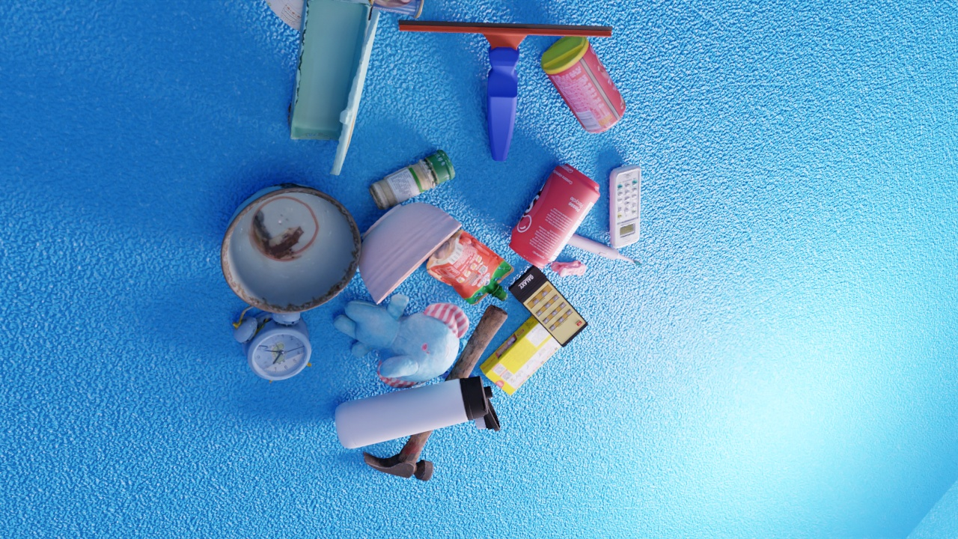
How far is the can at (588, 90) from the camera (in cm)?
90.6
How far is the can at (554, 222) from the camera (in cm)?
97.9
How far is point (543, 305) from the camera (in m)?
1.062
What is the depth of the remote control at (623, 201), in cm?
105.6
